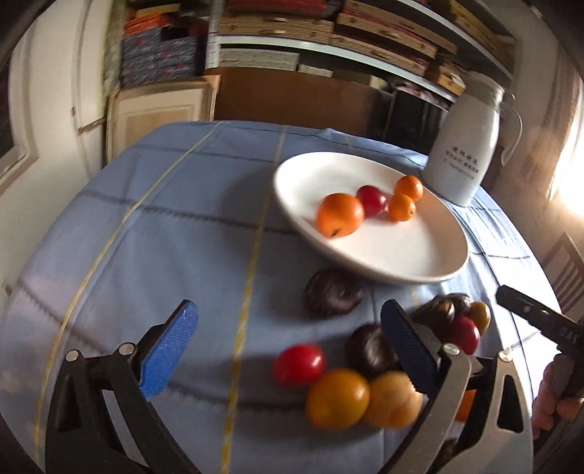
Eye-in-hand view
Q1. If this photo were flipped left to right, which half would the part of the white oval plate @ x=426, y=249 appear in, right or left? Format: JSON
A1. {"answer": "left"}

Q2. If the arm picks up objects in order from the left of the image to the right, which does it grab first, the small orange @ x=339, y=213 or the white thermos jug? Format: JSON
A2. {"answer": "the small orange"}

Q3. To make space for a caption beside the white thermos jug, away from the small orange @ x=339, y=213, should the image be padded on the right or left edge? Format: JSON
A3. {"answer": "right"}

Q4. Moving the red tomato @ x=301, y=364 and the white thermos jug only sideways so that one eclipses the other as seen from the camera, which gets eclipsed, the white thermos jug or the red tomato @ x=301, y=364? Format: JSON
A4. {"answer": "the white thermos jug"}

